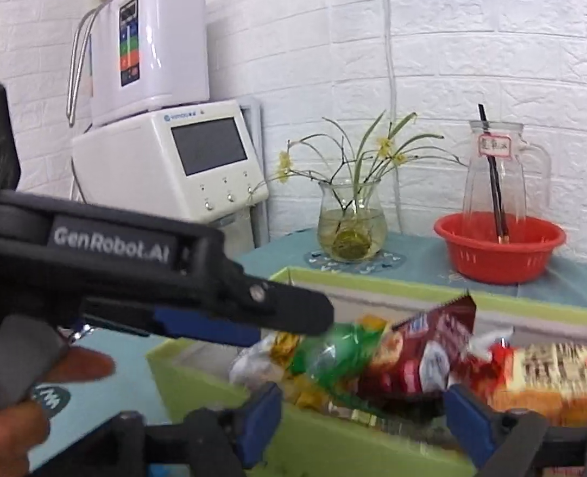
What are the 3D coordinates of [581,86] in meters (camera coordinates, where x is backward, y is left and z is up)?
(-0.457, -0.407, 0.245)

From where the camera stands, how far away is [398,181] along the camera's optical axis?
692 mm

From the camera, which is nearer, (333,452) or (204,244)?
(204,244)

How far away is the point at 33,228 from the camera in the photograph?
98 mm

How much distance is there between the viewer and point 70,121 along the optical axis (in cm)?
68.1

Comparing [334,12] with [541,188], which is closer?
[541,188]

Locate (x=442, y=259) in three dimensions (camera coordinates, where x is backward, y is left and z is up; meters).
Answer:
(-0.582, -0.223, -0.029)

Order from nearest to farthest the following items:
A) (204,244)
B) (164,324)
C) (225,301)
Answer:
(204,244) < (225,301) < (164,324)

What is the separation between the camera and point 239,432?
3.39 inches

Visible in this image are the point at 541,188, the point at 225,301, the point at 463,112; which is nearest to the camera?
the point at 225,301

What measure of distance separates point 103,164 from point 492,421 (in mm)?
895

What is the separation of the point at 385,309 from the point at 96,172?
782 mm

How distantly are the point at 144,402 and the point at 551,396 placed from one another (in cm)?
32.7

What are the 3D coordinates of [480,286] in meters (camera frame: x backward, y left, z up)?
(-0.481, -0.241, -0.058)

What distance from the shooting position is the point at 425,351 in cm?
19.6

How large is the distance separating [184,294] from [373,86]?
648 millimetres

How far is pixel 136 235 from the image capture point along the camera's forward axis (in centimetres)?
10.4

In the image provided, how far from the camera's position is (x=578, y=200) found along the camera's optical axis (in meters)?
0.506

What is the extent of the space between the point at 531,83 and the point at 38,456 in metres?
0.757

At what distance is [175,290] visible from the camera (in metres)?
0.107

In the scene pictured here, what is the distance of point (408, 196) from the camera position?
68.7cm

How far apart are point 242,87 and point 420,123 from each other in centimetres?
40.7

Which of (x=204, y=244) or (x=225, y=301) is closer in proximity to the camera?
(x=204, y=244)
